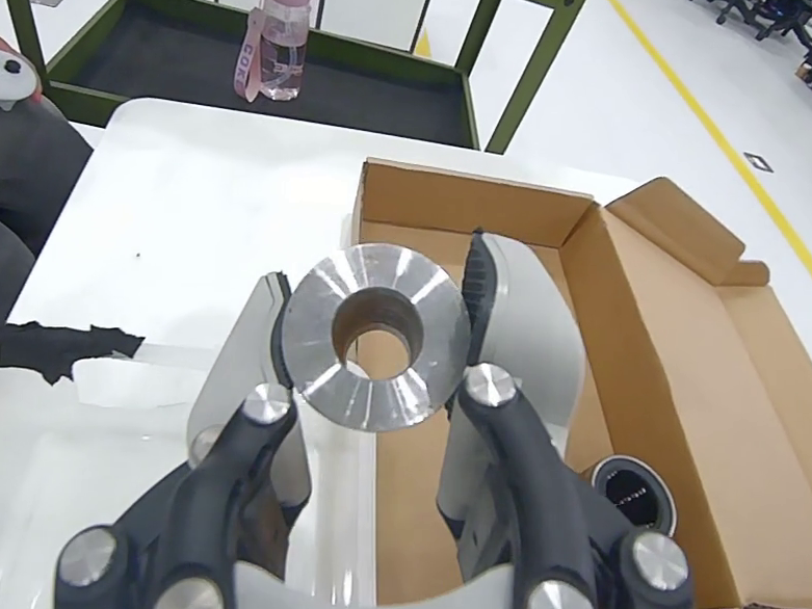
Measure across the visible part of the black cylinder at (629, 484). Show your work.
Actual size ≈ 5.1 cm
Edges: (602, 460), (675, 527)
Size in pixels = √((675 − 602)² + (527 − 460)²) = 99 px
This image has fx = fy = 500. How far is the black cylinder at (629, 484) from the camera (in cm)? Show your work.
Distance from the camera = focal length × actual size / size in pixels = 500 × 5.1 / 99 = 25.8 cm
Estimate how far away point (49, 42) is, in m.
1.46
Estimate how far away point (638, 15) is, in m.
3.06
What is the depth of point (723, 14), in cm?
347.6
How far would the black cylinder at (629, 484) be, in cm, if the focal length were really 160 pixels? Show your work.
Distance from the camera = focal length × actual size / size in pixels = 160 × 5.1 / 99 = 8.2 cm
